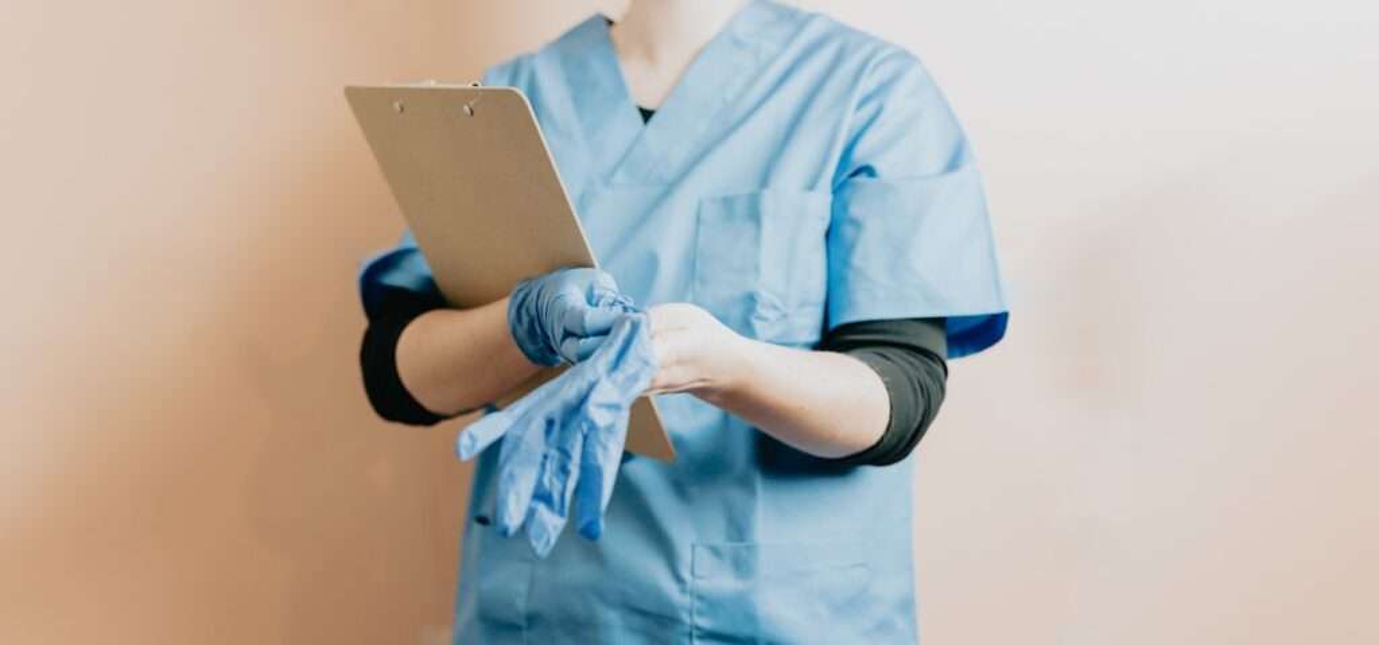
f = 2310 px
**Question:** Give me the range from the camera to the scrub top chest pocket. Roughly is fine.
**Answer:** about 1.7 metres

**Question:** Checking: how far is the blue nitrile glove @ (567, 438) from the scrub top chest pocket @ (762, 261)? Roughly is fine.
**Answer:** about 0.3 metres

**Question:** What depth would a depth sensor at the camera report for the surface at (516, 216)? Roughly is fine.
**Answer:** about 1.6 metres

